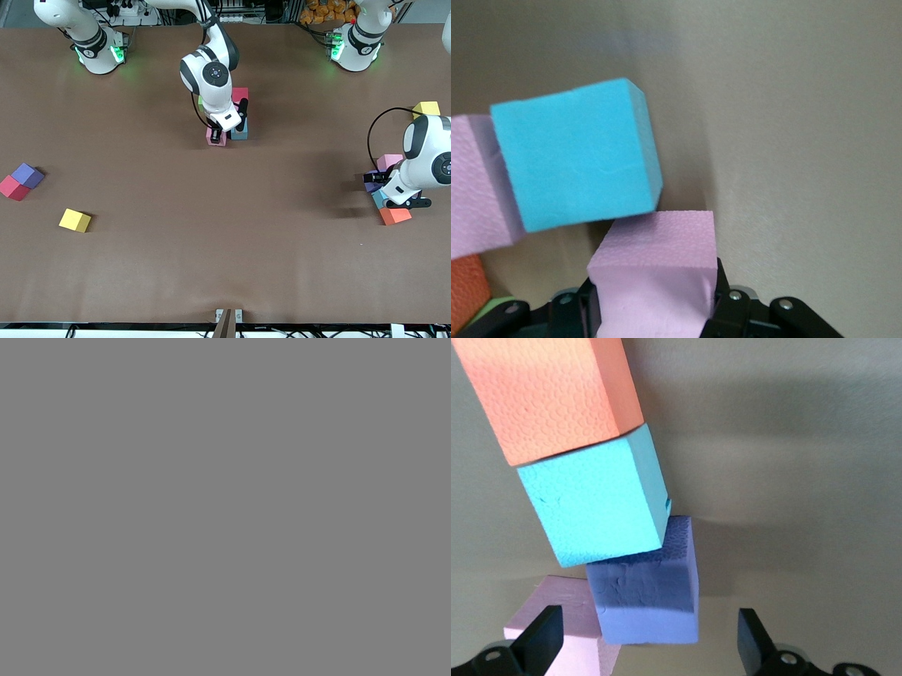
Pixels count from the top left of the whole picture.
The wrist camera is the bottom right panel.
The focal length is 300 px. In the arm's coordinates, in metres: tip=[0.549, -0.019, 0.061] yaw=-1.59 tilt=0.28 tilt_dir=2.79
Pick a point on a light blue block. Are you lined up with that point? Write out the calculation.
Light blue block: pixel (600, 498)
Going straight down, the gripper lands at: (654, 610)
Error right in the image ≈ -0.023 m
Error up in the image ≈ 0.071 m
Image right, in the arm's axes = (cos(yaw), sin(yaw)) = (cos(-1.59), sin(-1.59)) = (-0.019, -1.000)
Image up, in the arm's axes = (-sin(yaw), cos(yaw)) = (1.000, -0.019)
Move = error right · image right + error up · image up = -0.023 · (-0.019, -1.000) + 0.071 · (1.000, -0.019) = (0.071, 0.022) m
Goal = tip + move = (0.549, -0.019) + (0.071, 0.022) = (0.620, 0.003) m
Length of the move = √(0.071² + 0.022²) = 0.074 m
Lined up (within 0.02 m)? 0.074 ≥ 0.02, so no
